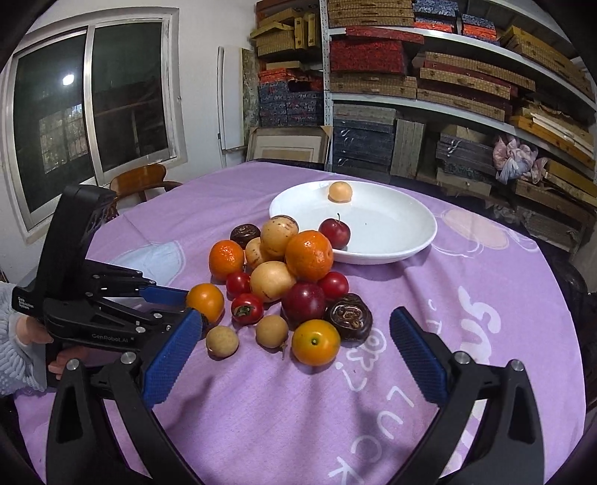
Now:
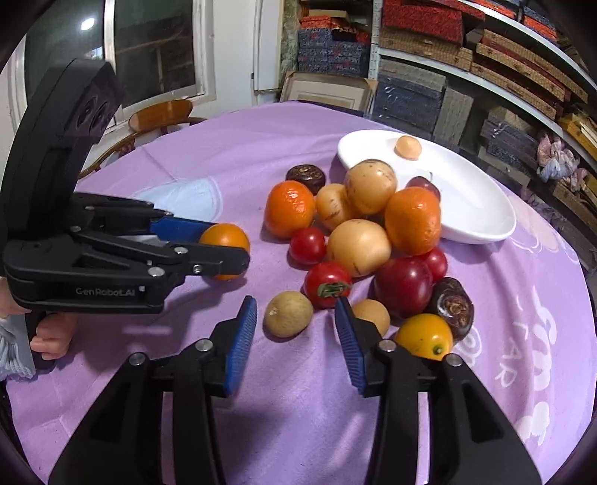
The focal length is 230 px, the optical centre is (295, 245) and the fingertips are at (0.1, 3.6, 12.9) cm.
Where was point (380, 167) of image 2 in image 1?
[280, 221]
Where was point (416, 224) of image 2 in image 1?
[301, 258]
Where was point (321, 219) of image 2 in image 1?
[249, 264]
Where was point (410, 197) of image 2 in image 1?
[298, 239]
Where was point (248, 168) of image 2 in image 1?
[204, 231]
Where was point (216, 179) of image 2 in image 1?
[180, 242]
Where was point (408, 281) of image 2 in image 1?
[301, 299]
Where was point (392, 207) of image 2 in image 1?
[288, 248]
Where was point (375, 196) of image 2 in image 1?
[277, 243]
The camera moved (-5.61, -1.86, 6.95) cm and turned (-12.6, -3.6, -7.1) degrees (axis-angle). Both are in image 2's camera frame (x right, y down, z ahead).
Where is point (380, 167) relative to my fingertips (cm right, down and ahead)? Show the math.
Match in image 1: (280, 221)
Lens distortion: too large to triangulate
Depth by eye ≈ 15.2 cm
Right of the camera ≈ 6.2 cm
Down from the camera ≈ -5.7 cm
From the fingertips = (right, down, depth) - fingertips = (6.2, -5.7, 15.2) - (0.1, 3.6, 12.9) = (6.1, -9.3, 2.3) cm
Between the fingers? no
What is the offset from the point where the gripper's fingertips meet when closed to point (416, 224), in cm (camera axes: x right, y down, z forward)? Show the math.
Match in image 1: (301, 258)
Lens distortion: too large to triangulate
Depth by eye ≈ 13.2 cm
Right of the camera ≈ 7.8 cm
Down from the camera ≈ -1.3 cm
From the fingertips = (right, down, depth) - fingertips = (7.8, -1.3, 13.2) - (0.1, 3.6, 12.9) = (7.7, -4.9, 0.3) cm
Between the fingers? no
